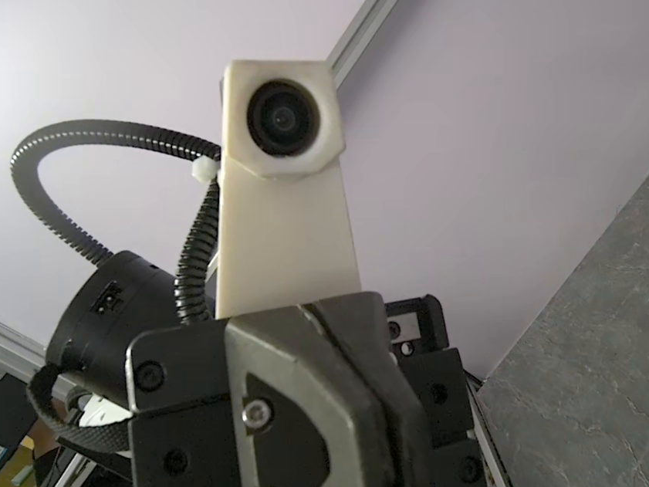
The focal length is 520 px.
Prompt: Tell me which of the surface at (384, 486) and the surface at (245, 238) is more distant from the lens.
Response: The surface at (245, 238).

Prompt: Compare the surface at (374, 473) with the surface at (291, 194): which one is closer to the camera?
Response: The surface at (374, 473).

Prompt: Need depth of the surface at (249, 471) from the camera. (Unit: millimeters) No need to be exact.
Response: 139 millimetres.

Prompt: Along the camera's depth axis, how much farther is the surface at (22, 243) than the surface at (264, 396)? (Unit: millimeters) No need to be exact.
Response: 572 millimetres.

